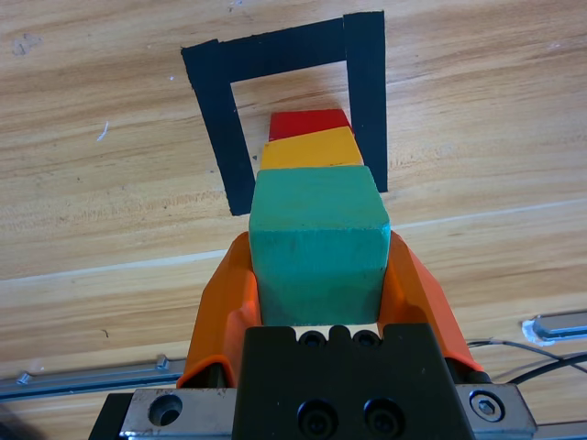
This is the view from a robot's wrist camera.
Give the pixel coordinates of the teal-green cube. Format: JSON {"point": [317, 248]}
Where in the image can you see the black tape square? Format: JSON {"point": [225, 110]}
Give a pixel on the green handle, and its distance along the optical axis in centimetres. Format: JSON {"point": null, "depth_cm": null}
